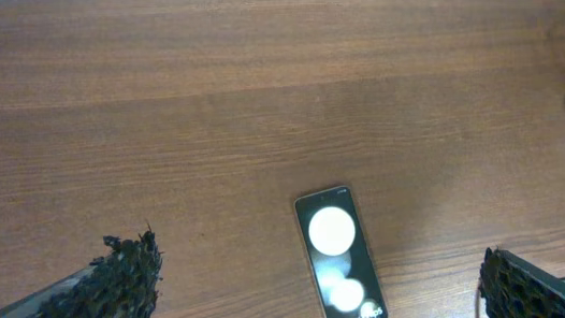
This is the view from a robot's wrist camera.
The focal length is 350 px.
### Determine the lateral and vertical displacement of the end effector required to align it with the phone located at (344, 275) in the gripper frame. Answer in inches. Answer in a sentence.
To line the gripper up with the phone located at (344, 275) in its own frame, it should move 0.8 inches to the right and 9.8 inches down.

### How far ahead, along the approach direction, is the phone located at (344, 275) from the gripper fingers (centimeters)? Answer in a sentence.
For the fingertips to be even with the phone located at (344, 275), the arm must advance 22.8 centimeters.

